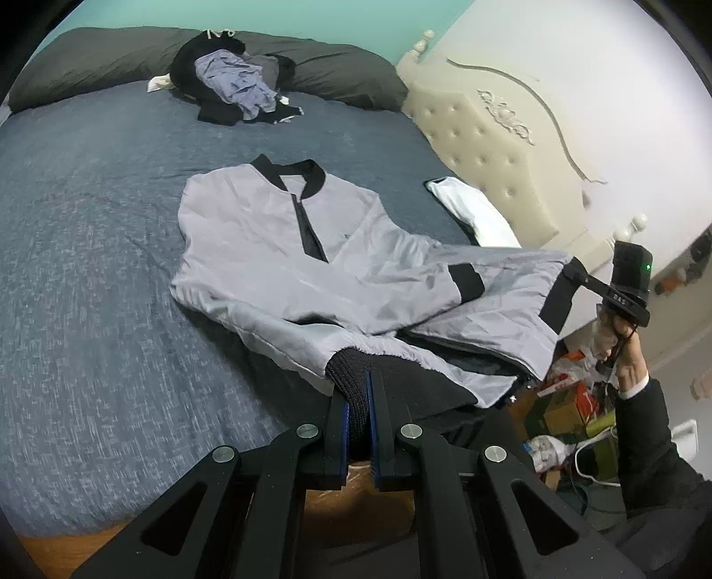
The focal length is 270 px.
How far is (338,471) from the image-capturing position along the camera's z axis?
0.221ft

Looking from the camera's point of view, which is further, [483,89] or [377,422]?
[483,89]

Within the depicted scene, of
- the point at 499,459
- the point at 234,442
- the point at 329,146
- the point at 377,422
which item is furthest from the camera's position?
the point at 329,146

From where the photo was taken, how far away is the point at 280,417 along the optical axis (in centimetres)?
31.5

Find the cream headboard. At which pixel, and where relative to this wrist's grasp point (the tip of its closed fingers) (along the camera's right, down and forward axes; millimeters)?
(490, 147), offset (566, -683, 780)

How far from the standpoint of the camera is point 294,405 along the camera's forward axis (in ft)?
1.09

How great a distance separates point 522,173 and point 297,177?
88.3 centimetres

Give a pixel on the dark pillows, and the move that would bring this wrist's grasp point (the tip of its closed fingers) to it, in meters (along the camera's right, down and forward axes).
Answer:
(347, 76), offset (-0.036, -1.000, 0.739)

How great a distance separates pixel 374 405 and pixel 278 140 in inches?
29.66

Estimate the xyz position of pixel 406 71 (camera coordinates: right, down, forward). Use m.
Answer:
(0.263, -1.186, 1.013)

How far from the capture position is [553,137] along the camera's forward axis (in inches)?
27.20

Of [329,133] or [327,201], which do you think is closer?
[327,201]

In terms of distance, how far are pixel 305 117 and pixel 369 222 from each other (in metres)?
0.52

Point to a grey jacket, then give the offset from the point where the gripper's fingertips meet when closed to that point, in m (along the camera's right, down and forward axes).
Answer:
[267, 250], offset (-0.146, -0.119, 0.297)

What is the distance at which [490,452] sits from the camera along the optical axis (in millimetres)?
66

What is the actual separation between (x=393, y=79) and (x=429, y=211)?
2.643 ft

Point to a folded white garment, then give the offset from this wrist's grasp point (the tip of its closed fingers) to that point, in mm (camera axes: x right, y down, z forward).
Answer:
[472, 209], offset (379, -332, 663)

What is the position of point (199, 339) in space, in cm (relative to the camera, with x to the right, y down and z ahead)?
(-20.3, 5.0, 30.9)

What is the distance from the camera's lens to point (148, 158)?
37.8cm

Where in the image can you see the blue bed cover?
(89, 267)

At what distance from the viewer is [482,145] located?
930 millimetres

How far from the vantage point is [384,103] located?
105.8 centimetres
